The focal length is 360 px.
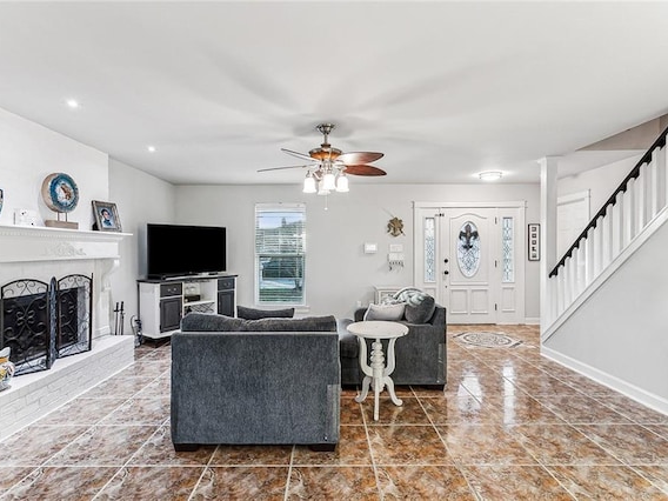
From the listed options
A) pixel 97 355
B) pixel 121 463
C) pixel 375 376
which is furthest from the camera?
pixel 97 355

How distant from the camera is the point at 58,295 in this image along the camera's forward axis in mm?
3451

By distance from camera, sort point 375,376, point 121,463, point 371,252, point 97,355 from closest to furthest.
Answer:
point 121,463 → point 375,376 → point 97,355 → point 371,252

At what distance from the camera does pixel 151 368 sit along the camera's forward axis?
4.12 m

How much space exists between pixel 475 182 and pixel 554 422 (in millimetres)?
4488

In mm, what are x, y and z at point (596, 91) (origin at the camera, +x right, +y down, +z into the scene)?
(2011, -1219, 2758)

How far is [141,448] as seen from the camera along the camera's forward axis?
8.15 feet

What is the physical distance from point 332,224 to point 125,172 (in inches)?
131

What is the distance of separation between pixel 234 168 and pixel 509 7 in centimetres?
414

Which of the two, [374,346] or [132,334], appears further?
[132,334]

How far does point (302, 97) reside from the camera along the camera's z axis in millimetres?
2777

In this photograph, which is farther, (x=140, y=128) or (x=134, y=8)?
(x=140, y=128)

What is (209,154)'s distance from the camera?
4.45 meters

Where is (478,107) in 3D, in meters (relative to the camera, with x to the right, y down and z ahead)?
(1.21, -1.20, 3.03)

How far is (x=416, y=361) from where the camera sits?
11.7 ft

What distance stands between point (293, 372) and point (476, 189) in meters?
5.39

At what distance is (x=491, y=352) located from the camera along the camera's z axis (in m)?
4.83

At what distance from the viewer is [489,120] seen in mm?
3342

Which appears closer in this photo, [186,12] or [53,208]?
[186,12]

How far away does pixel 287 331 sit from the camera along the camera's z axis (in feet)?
8.08

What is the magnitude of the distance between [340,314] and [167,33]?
17.2 feet

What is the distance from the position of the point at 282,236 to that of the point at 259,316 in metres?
3.42

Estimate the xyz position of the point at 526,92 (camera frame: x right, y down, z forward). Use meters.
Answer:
(1.47, -1.21, 2.75)
